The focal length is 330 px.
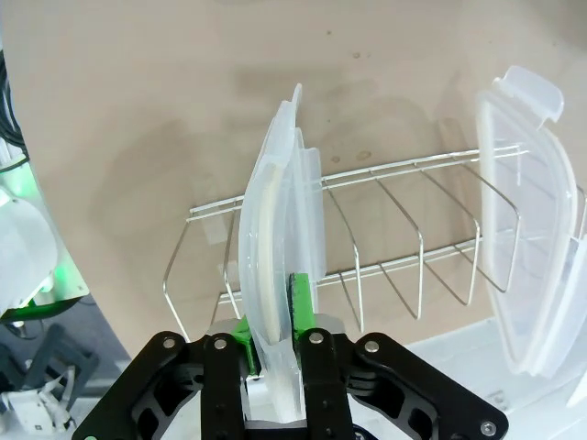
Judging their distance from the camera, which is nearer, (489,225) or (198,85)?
(198,85)

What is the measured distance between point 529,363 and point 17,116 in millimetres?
451

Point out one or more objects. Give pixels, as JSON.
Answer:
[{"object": "clear plastic lid", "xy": [275, 211]}, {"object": "wire rack", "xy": [404, 220]}]

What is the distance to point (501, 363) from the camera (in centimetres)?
121.6

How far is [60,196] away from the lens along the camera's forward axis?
0.25m

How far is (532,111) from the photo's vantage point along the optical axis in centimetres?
12.7

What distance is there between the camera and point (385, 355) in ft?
0.32

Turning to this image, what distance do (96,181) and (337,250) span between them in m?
0.22

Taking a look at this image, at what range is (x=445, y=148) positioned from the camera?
254 mm

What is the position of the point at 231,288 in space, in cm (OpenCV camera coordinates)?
(-5.6, 5.5, 29.7)

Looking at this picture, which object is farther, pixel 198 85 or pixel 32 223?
pixel 32 223

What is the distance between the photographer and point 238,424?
7.3 cm

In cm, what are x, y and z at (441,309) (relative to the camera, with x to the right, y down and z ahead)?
(15.9, 8.8, 32.8)

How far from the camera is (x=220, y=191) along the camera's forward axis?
25.9 centimetres

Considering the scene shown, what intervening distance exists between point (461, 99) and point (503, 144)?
69mm

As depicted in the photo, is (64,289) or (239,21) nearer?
(239,21)

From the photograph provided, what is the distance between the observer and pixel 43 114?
0.713 ft

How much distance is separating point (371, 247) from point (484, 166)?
4.73 inches
